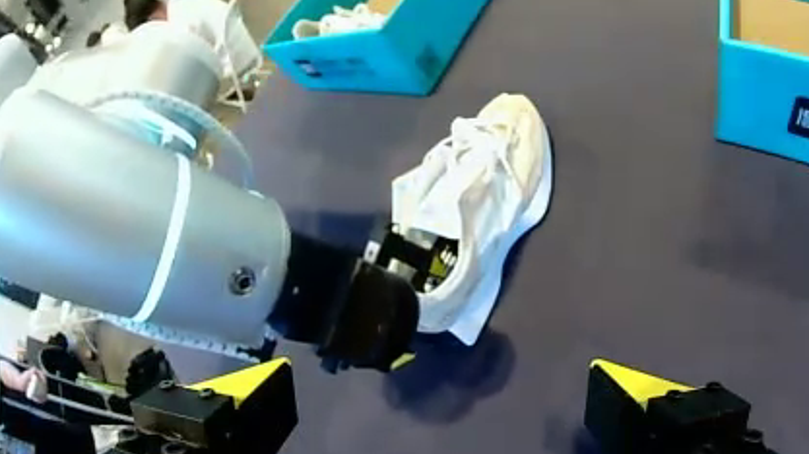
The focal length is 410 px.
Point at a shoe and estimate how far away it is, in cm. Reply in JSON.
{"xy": [478, 193], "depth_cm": 36.1}
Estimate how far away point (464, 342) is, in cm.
39.3
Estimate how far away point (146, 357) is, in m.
1.936
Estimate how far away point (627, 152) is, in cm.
41.2
